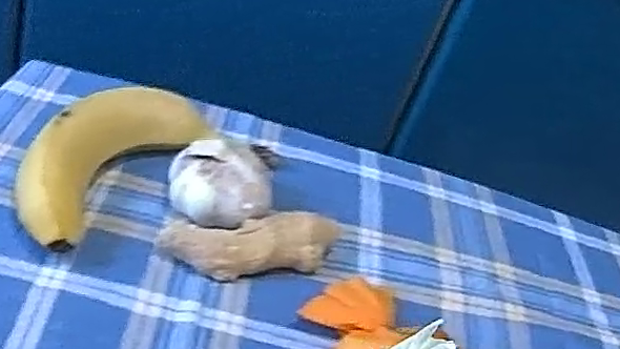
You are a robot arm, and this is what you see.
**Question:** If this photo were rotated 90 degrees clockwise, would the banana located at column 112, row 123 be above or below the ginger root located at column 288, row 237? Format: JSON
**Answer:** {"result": "above"}

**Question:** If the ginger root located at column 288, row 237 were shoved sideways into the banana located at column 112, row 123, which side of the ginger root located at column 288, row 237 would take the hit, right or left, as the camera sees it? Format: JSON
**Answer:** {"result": "left"}

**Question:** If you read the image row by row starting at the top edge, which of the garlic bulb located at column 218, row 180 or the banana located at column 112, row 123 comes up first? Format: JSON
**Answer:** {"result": "the banana"}

